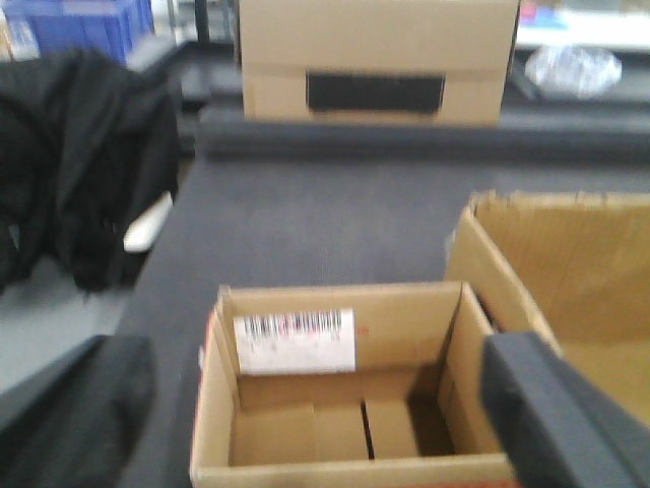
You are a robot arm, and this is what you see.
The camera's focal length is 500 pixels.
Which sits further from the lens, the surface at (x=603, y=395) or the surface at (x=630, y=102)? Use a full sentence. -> Of the pair the surface at (x=630, y=102) and the surface at (x=603, y=395), the one farther out is the surface at (x=630, y=102).
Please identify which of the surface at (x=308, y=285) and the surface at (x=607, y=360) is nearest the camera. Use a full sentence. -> Looking at the surface at (x=308, y=285) and the surface at (x=607, y=360), what sits nearer the lens is the surface at (x=607, y=360).
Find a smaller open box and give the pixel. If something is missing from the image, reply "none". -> (x=336, y=406)
